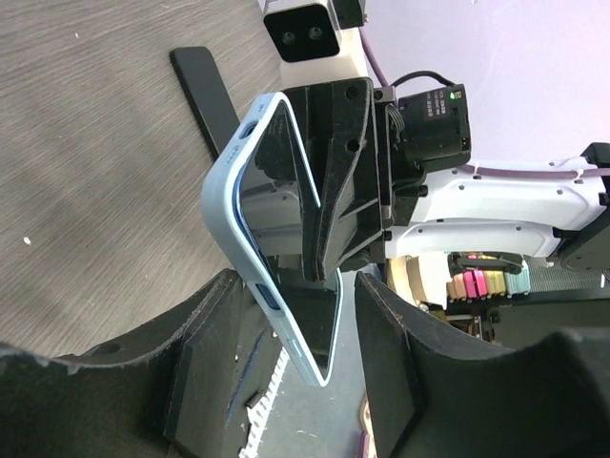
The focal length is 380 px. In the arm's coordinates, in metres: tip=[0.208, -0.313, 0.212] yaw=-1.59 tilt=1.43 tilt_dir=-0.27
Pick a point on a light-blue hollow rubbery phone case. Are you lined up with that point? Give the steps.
Light-blue hollow rubbery phone case: pixel (225, 223)
Going straight down, the gripper lands at: (30, 320)
Offset right in the image: about -0.045 m, ignoring height (the point only appears right of the landing spot because of the viewpoint)
Offset up in the image: about 0.005 m
Image right, in the arm's axes = (cos(yaw), sin(yaw)) = (cos(-1.59), sin(-1.59)) = (-0.019, -1.000)
Image up, in the arm's axes = (-sin(yaw), cos(yaw)) = (1.000, -0.019)
Move = offset right * image right + offset up * image up = -0.045 * (-0.019, -1.000) + 0.005 * (1.000, -0.019) = (0.006, 0.045) m
Target = tip + move = (0.208, -0.313) + (0.006, 0.045) = (0.214, -0.268) m
Length of the move = sqrt(0.006^2 + 0.045^2) = 0.045 m
Lined up (within 0.02 m)? 0.045 >= 0.02, so no
